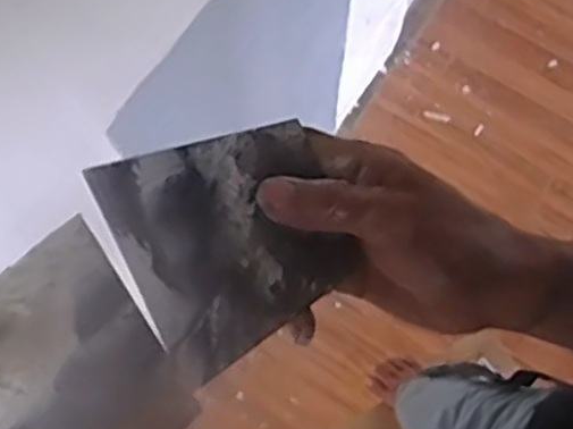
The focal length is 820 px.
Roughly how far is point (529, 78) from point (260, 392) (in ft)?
3.456

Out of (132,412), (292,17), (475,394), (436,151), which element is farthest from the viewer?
(436,151)

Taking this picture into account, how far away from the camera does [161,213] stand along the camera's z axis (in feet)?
1.147

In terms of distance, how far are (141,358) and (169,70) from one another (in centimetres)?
80.2

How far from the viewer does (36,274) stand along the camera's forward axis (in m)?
0.324

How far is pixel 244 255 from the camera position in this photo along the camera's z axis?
360mm

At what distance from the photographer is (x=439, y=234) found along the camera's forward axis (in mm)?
348

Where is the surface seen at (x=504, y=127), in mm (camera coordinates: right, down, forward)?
(550, -219, 2044)

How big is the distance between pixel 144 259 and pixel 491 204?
1721 millimetres

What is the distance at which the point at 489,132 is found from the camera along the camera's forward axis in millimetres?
2040

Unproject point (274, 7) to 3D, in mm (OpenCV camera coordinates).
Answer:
(-17, -293, 1165)

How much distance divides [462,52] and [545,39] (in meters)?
0.233

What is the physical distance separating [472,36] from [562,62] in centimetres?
24.5

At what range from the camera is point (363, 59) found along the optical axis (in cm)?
185.0

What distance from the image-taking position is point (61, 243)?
0.335 metres

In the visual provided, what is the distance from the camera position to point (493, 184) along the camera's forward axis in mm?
1971

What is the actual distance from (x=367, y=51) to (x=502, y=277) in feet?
5.018

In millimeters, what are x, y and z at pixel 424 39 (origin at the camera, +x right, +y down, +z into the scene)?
(358, -454, 2108)

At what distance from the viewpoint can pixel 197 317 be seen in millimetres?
349

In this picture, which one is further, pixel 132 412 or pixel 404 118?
pixel 404 118

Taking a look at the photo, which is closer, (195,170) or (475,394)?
(195,170)

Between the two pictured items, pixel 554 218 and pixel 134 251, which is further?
pixel 554 218

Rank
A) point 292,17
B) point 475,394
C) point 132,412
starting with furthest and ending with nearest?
point 292,17, point 475,394, point 132,412
